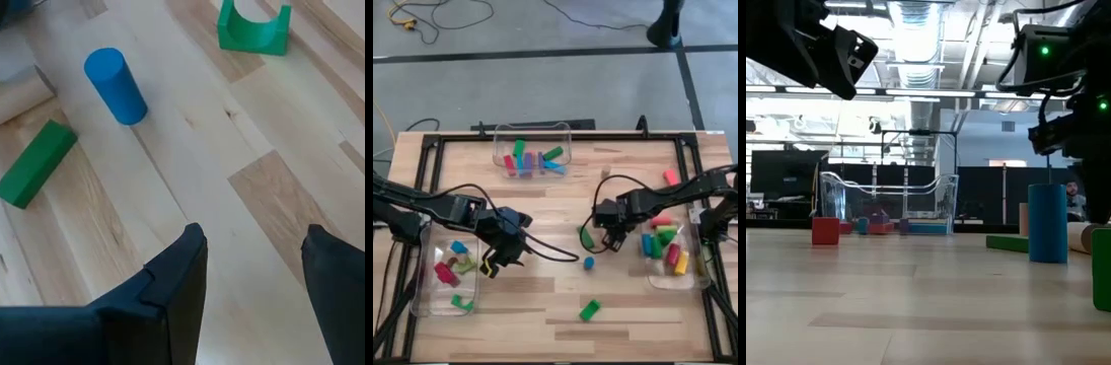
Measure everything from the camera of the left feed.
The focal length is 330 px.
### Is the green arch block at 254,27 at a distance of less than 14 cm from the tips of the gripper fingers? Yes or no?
No.

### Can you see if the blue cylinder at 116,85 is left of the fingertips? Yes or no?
Yes.

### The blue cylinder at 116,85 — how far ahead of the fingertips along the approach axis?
15.0 cm.

